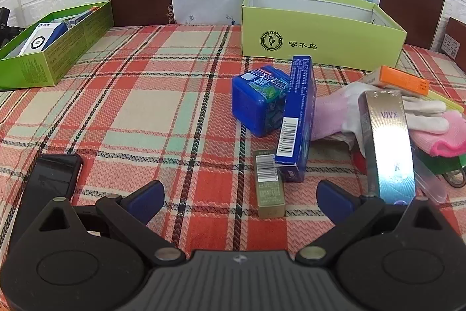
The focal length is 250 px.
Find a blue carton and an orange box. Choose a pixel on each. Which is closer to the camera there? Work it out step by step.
Blue carton: pixel (295, 133), depth ~ 19.4 cm
Orange box: pixel (389, 77), depth ~ 22.7 cm
Compare the depths: 19.4 < 22.7
Answer: blue carton
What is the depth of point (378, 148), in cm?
17.7
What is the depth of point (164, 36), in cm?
46.5
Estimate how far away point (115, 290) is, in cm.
4.2
